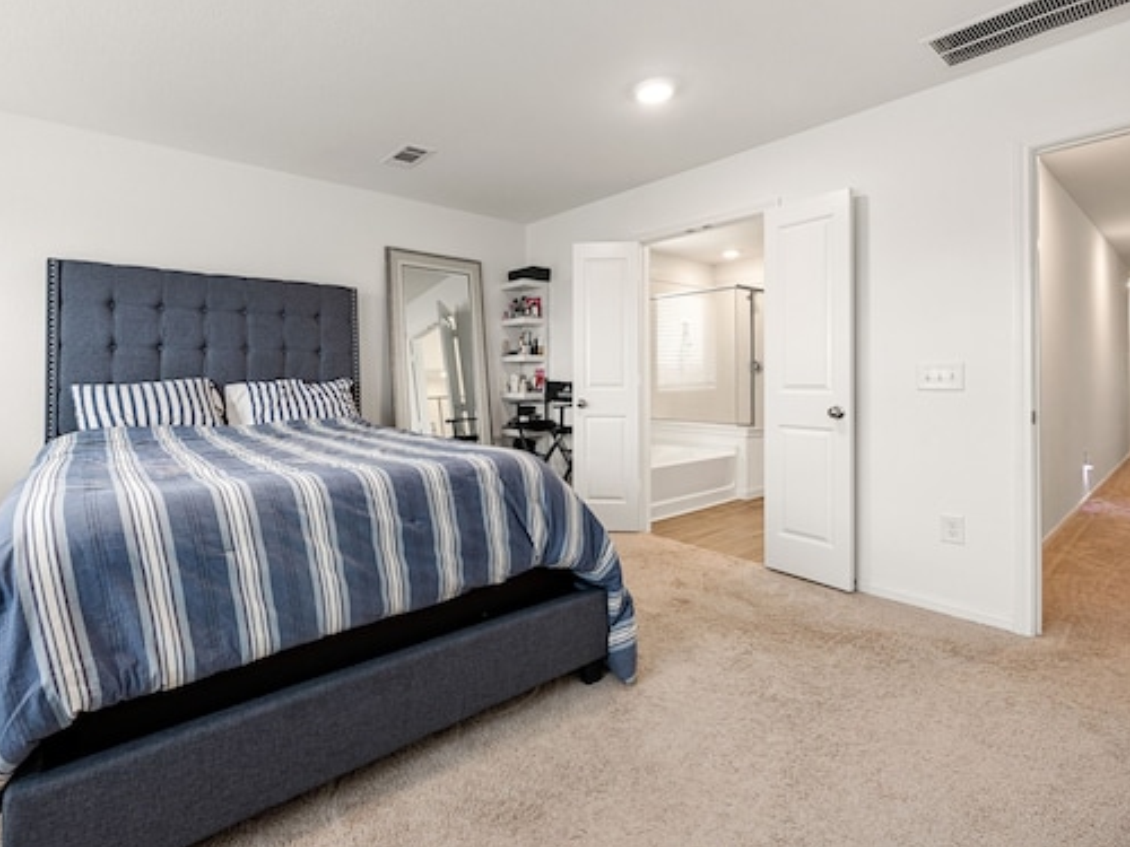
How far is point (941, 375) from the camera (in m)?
2.712
